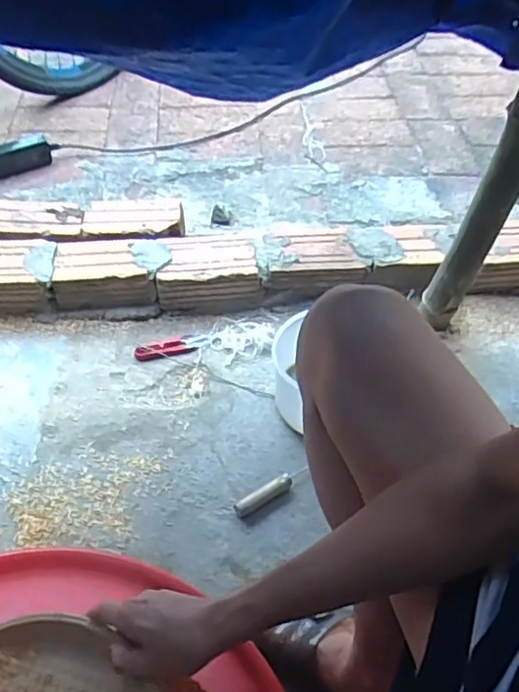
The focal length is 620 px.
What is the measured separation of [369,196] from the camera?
1262 millimetres

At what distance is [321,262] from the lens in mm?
1028

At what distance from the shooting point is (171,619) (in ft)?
1.432

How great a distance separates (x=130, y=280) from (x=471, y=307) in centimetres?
56.3

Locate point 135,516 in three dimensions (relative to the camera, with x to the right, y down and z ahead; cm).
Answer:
(-15.9, 21.8, 77.3)

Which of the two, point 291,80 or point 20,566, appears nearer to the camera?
point 20,566

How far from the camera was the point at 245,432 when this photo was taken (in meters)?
0.876

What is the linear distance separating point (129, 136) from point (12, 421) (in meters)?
0.764

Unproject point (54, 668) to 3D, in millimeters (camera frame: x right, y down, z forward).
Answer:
(-167, 263, 484)

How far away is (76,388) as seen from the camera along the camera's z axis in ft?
3.003

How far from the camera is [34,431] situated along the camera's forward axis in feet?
2.804

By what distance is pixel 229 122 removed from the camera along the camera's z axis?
1.408 m

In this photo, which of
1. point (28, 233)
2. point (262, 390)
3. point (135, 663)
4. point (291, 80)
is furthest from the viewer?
point (28, 233)

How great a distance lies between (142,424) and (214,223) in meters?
0.460

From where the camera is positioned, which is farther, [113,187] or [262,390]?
[113,187]

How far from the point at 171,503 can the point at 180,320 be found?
0.333 metres

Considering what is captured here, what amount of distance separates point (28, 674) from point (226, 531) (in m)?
0.322

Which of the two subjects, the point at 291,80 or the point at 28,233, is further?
the point at 28,233

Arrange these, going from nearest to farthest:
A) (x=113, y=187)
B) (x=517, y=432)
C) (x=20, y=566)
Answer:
(x=517, y=432) < (x=20, y=566) < (x=113, y=187)

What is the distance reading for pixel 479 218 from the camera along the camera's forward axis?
2.766 ft

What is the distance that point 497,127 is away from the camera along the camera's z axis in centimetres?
146.7

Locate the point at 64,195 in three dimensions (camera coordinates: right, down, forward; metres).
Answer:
(-0.384, -0.296, 1.223)

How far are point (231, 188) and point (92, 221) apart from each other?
32.1 centimetres
